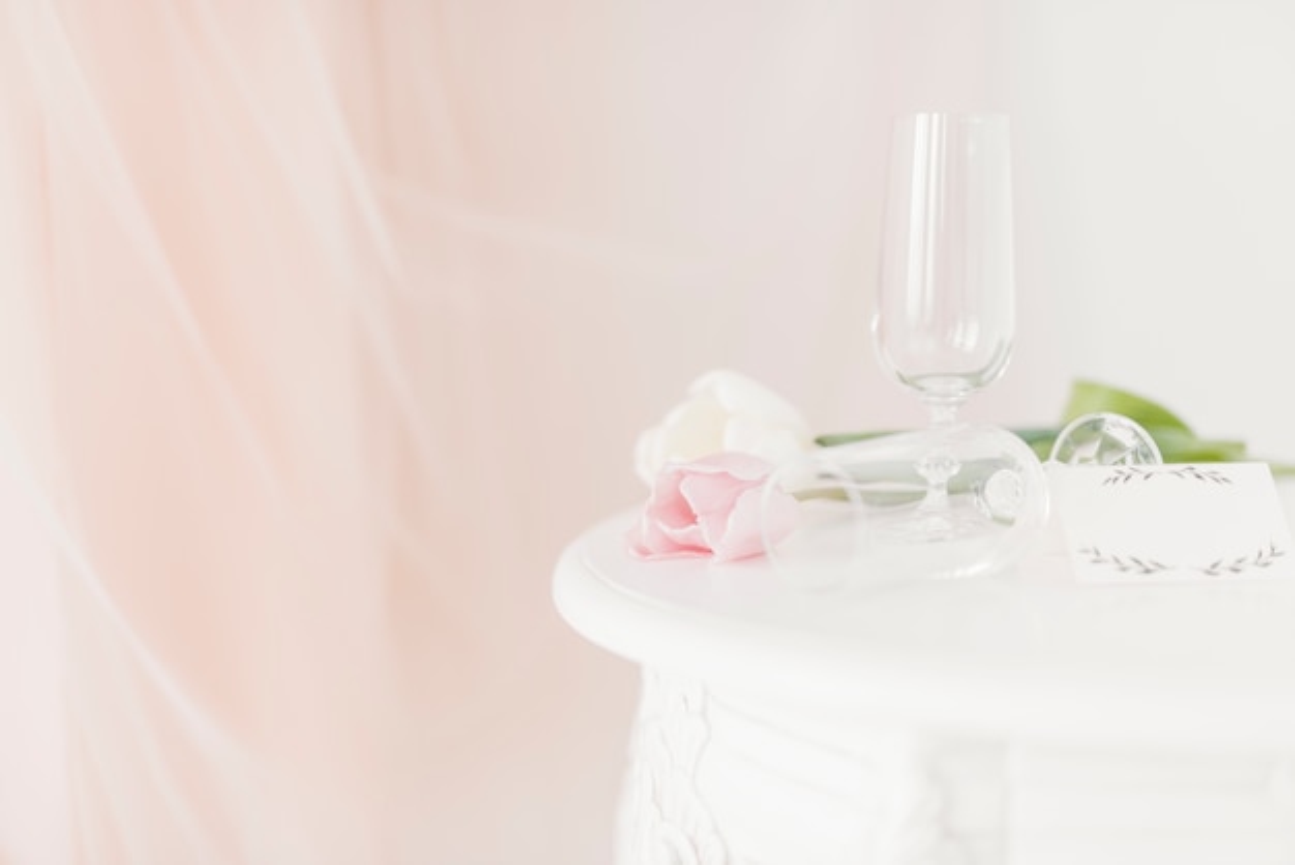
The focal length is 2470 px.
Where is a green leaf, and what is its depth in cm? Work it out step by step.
Location: (1120, 404)
Opposite edges: (1070, 394), (1190, 427)
Size in the image = sqrt((1190 - 1070)^2 + (427 - 394)^2) = 124 px
Actual size ≈ 6.2 cm
Distance from the camera = focal length * actual size / size in the image = 2470 * 6.2 / 124 = 123.5 cm
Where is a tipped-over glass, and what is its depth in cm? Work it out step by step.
Location: (898, 497)
Opposite edges: (766, 537), (1045, 487)
Size in the image = sqrt((1045 - 766)^2 + (537 - 487)^2) = 283 px
Actual size ≈ 11.4 cm
Distance from the camera = focal length * actual size / size in the image = 2470 * 11.4 / 283 = 99.5 cm
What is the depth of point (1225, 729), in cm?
81.9
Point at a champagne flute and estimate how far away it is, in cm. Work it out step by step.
Location: (948, 282)
Opposite edges: (931, 539), (952, 116)
Size in the image = sqrt((952 - 931)^2 + (539 - 116)^2) = 424 px
Actual size ≈ 16.8 cm
Distance from the camera = focal length * actual size / size in the image = 2470 * 16.8 / 424 = 97.9 cm
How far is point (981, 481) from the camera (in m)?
1.001
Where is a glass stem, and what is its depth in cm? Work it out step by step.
Location: (940, 458)
Opposite edges: (934, 514), (944, 398)
Size in the image = sqrt((944 - 934)^2 + (514 - 398)^2) = 116 px
Actual size ≈ 4.7 cm
Distance from the camera = focal length * actual size / size in the image = 2470 * 4.7 / 116 = 100.1 cm
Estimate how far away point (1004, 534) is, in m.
0.993
